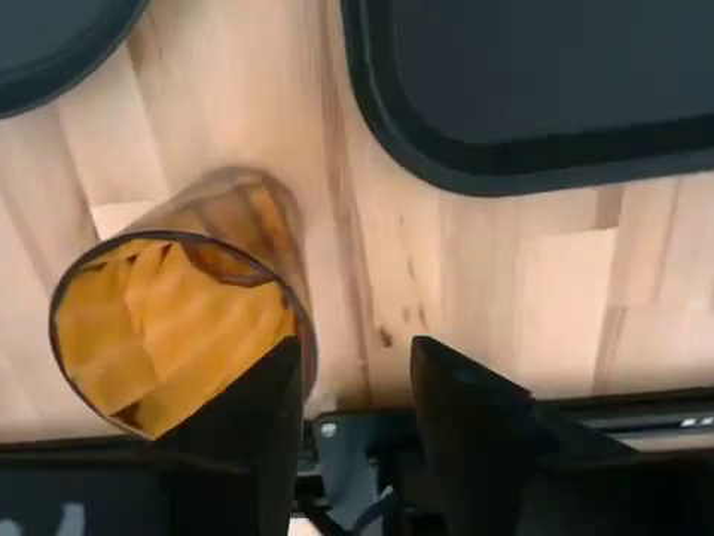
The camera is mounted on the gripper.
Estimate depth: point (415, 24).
~19.8 cm
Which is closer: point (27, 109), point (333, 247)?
point (27, 109)
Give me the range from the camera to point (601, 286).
~26.7 cm
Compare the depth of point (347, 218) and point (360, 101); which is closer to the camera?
point (360, 101)
